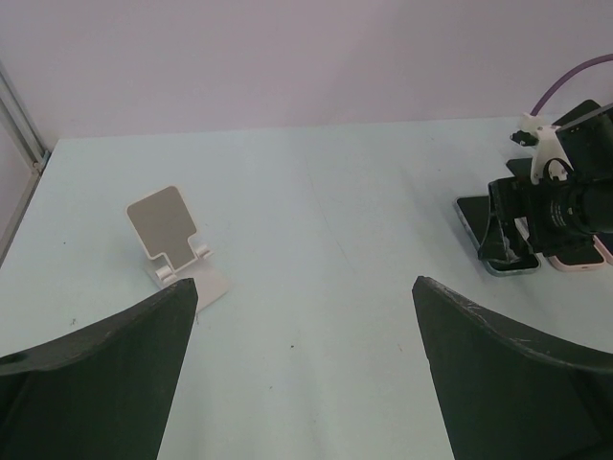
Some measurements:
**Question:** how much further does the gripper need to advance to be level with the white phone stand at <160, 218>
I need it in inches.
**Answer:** Roughly 7.6 inches ahead of the tips.

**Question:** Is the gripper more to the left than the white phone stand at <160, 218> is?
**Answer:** no

